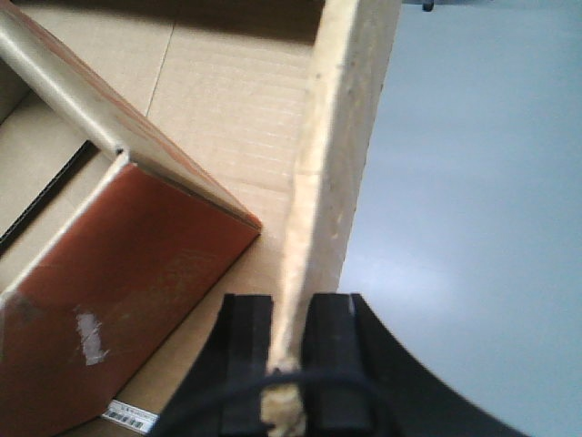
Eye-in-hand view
The scene depth at the spot at pixel (254, 183) is 0.29 metres.
From the viewpoint, the spot at pixel (294, 22) is farther than the spot at pixel (165, 307) by approximately 0.05 metres.
Relative to the camera, the spot at pixel (332, 391) sits at a depth of 0.08 metres.
From the lens, the spot at pixel (290, 341) is about 0.11 metres away.
